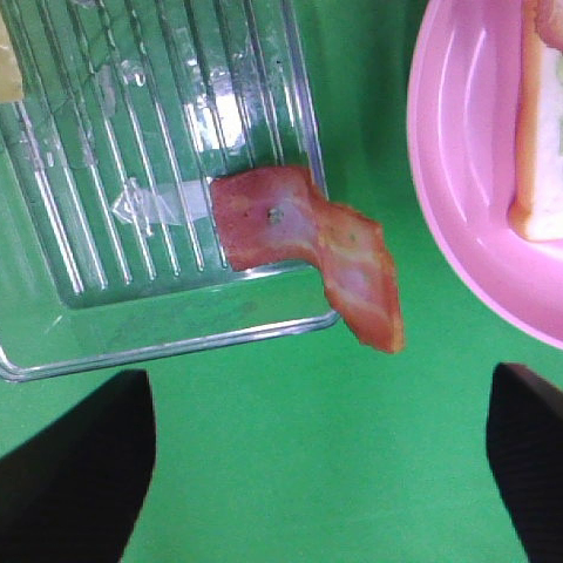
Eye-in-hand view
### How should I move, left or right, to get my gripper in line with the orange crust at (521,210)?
right

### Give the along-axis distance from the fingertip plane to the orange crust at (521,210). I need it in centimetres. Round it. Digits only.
12

